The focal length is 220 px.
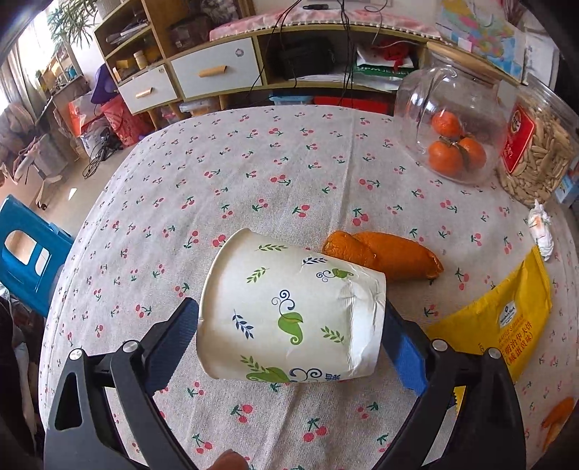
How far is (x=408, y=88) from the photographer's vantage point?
155 mm

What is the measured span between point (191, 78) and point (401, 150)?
86.2cm

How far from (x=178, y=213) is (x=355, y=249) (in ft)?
0.535

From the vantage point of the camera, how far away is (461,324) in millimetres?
91

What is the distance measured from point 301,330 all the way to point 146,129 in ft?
4.683

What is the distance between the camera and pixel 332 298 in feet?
0.275

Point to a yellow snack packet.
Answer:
(506,318)

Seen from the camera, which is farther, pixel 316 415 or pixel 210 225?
pixel 210 225

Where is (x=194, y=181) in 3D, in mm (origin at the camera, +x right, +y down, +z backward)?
(-98, -62, -220)

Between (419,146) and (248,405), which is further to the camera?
(419,146)

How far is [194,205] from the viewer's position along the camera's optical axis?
19.9cm

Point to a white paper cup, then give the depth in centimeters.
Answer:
[289,311], 8.6 centimeters

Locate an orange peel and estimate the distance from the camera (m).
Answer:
(387, 255), 0.126 m

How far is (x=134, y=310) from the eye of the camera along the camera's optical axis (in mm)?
151

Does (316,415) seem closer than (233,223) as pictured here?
Yes

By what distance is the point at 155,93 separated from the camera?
72.0 cm

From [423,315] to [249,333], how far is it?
0.378ft

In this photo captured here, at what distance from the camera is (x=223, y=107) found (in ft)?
2.608

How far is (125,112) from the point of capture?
86.1 centimetres

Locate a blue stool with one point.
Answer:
(28, 253)

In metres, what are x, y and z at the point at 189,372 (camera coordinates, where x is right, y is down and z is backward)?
(-0.065, 0.091, -0.122)
